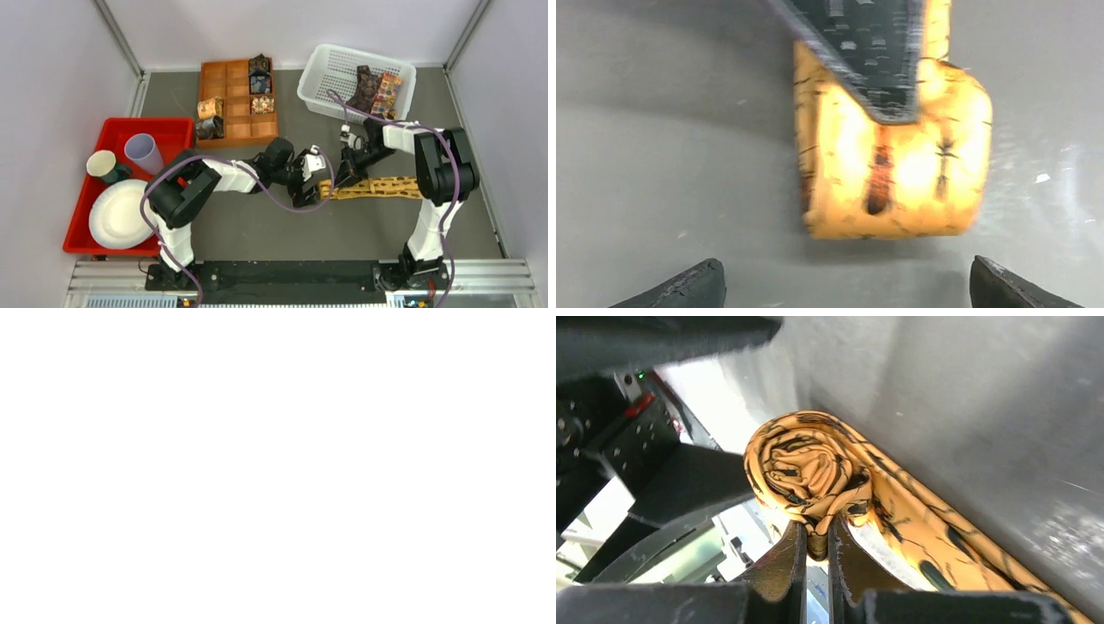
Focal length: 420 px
The approach-axis offset between the TCP and the roll near <892, 160> is 1.1 cm.
The side offset from the fingertips to the roll near <892, 160> works out to 1.4 cm to the right.
